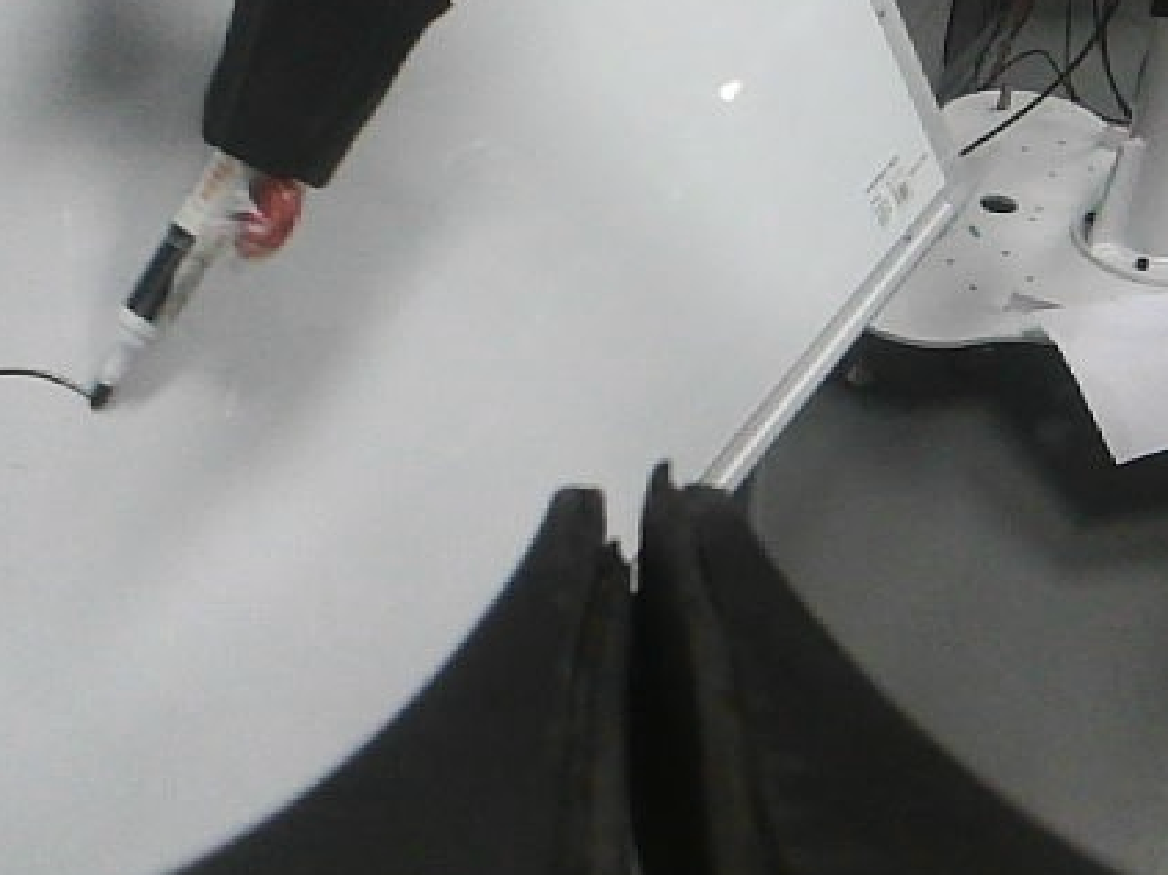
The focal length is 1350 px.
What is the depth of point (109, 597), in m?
0.39
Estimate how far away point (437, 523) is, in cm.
48.3
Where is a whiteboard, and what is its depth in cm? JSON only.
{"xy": [73, 638], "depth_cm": 38.3}
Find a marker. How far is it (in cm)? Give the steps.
Pixel: (200, 227)
Endpoints: (91, 404), (242, 163)
Apparent size = sqrt((242 - 91)^2 + (404 - 163)^2) = 284 px
True size ≈ 8.4 cm
Distance from the camera = focal length * true size / apparent size = 1350 * 8.4 / 284 = 39.9 cm
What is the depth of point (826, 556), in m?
1.69
